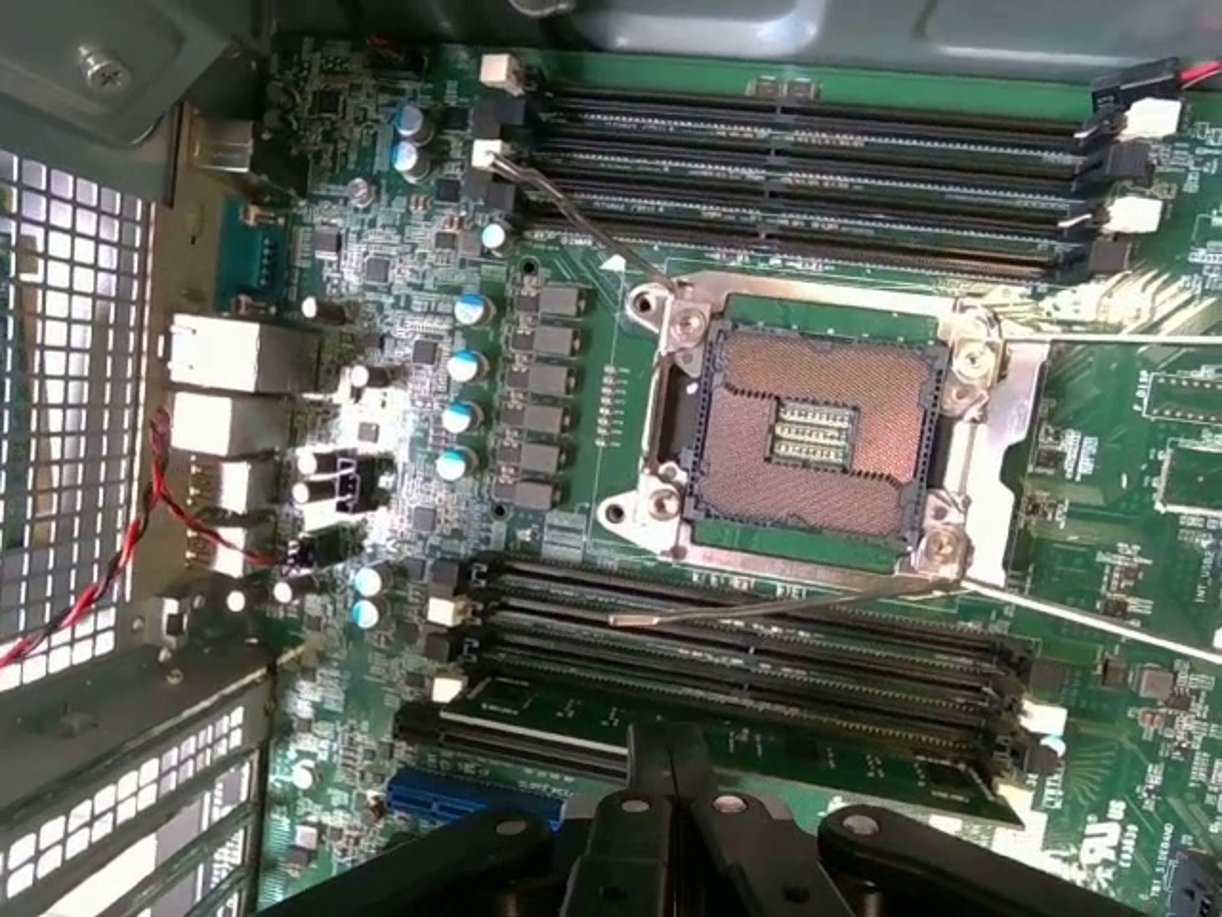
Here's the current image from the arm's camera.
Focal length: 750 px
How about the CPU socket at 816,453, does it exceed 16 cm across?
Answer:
No.
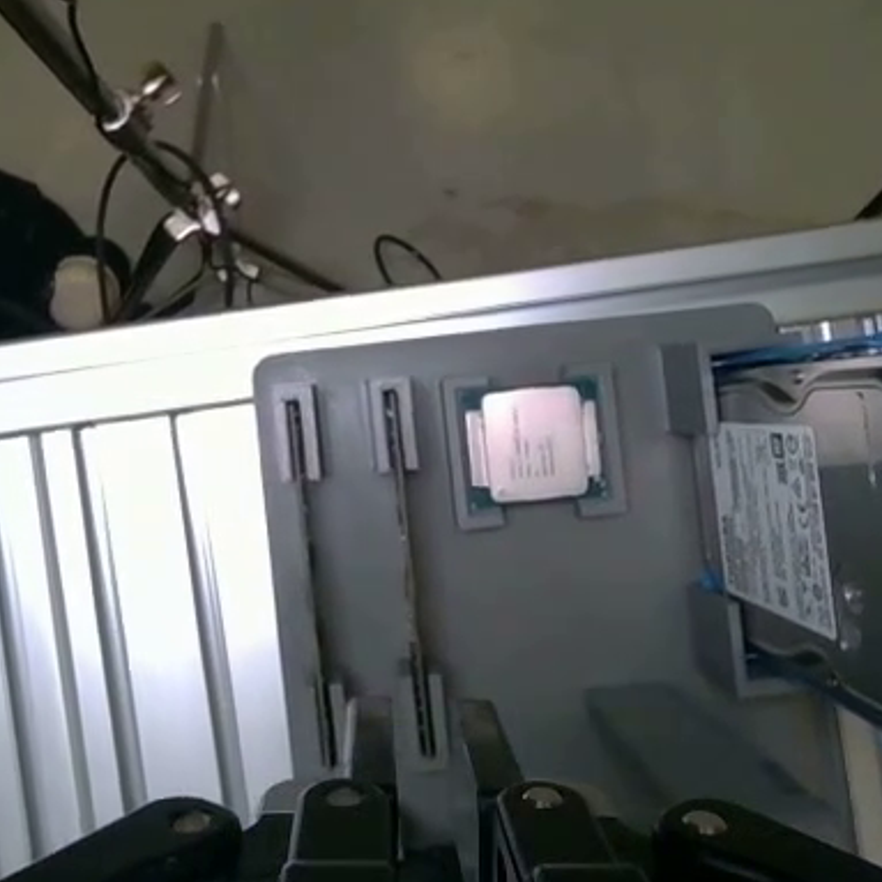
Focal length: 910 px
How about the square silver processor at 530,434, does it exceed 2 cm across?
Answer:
Yes.
